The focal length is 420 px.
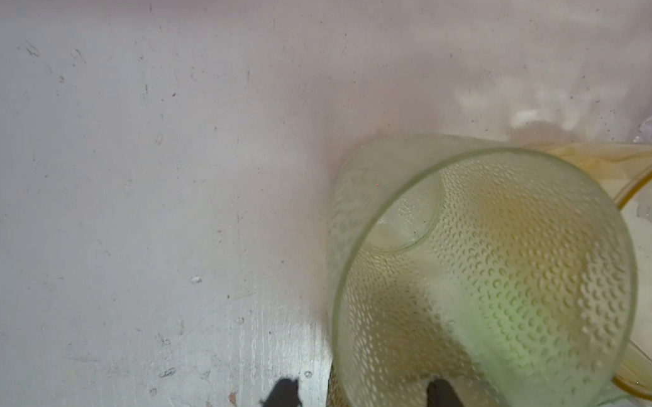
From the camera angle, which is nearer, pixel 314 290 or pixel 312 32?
pixel 312 32

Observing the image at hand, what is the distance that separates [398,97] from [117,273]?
0.499ft

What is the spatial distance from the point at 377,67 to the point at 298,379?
6.07 inches

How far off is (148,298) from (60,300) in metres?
0.038

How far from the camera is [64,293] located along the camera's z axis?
20.7 cm

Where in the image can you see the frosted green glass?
(479, 285)

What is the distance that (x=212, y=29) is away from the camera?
183 millimetres

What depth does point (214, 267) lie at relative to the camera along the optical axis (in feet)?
0.688

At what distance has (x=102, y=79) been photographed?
18.5cm

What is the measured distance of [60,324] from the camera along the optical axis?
21.1cm

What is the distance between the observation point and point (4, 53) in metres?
0.180

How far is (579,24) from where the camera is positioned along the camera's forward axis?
19.4 cm

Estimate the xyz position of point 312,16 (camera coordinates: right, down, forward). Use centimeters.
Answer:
(-0.5, -7.9, 18.4)

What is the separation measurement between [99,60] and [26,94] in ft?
0.107

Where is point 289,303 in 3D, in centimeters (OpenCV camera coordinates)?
(-1.7, 4.6, 21.8)

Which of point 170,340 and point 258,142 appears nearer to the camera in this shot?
point 258,142

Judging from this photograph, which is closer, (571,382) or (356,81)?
(571,382)

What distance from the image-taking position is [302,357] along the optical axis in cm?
22.6
